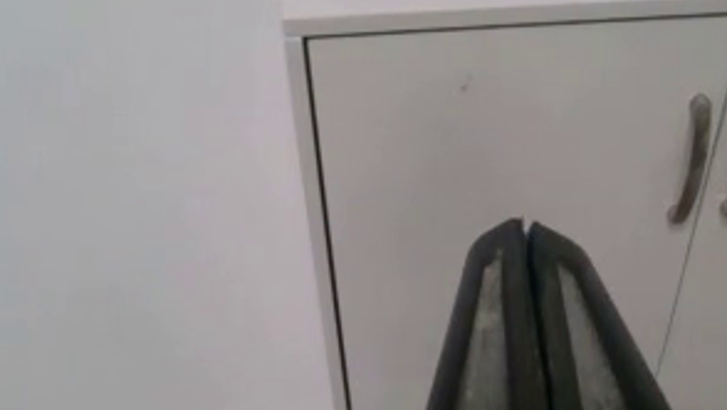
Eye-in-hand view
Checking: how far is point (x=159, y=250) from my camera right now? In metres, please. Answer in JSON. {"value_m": 0.857}
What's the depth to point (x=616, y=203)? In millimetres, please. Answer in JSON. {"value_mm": 505}
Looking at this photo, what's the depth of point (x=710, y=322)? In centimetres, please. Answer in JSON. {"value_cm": 58.3}
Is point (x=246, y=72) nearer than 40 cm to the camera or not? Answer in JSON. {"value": false}
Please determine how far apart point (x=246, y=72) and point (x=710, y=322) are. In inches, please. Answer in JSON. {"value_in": 17.6}
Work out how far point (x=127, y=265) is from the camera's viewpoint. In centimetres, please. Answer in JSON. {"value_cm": 86.6}
